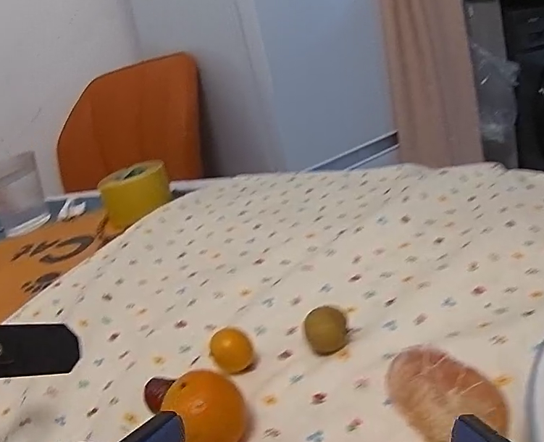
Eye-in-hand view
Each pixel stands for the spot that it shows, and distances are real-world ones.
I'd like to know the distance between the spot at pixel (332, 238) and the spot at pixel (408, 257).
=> It comes to 3.1 inches.
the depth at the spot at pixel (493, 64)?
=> It's about 54.1 inches away.
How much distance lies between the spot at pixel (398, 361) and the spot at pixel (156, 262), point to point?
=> Just about 10.7 inches.
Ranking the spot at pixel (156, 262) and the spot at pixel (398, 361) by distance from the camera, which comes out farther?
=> Probably the spot at pixel (156, 262).
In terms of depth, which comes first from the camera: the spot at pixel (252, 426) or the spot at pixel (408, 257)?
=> I'd say the spot at pixel (252, 426).
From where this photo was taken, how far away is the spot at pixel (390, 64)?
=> The depth is 47.5 inches.
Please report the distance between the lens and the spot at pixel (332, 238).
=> Somewhere near 17.2 inches.
